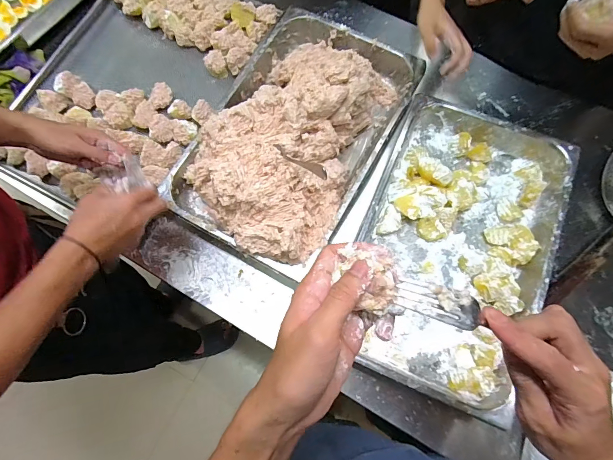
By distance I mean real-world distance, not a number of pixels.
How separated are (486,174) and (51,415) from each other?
211.3 cm

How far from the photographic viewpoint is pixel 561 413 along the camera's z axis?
25.6 centimetres

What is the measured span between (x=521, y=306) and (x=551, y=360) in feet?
1.340

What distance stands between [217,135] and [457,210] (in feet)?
1.553

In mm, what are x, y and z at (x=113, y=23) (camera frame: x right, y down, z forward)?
(-489, -521, 875)

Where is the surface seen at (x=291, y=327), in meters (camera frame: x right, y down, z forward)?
(-0.011, 0.070, 0.239)

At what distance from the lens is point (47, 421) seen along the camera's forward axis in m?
1.579

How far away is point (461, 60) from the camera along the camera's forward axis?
0.626 meters

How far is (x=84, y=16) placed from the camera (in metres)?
0.877

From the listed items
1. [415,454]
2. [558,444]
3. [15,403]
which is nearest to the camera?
[558,444]

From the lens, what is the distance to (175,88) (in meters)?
0.805

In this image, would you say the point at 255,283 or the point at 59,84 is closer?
the point at 255,283

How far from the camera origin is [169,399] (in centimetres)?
172.3

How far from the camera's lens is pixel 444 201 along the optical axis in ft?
2.196

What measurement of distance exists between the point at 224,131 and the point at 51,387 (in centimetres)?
172.8

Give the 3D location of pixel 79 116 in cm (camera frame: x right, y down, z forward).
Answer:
(-50.2, -24.9, 75.0)

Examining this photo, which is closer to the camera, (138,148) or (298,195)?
(298,195)

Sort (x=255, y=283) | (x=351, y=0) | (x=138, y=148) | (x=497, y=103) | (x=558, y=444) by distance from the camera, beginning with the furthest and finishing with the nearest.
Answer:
(x=351, y=0), (x=497, y=103), (x=138, y=148), (x=255, y=283), (x=558, y=444)

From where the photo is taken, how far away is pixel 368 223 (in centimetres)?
62.5

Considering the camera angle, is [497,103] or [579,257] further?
[497,103]

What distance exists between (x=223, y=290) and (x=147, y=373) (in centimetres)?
146.2

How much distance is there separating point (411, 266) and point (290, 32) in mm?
594

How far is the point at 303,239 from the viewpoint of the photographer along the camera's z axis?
1.944 ft
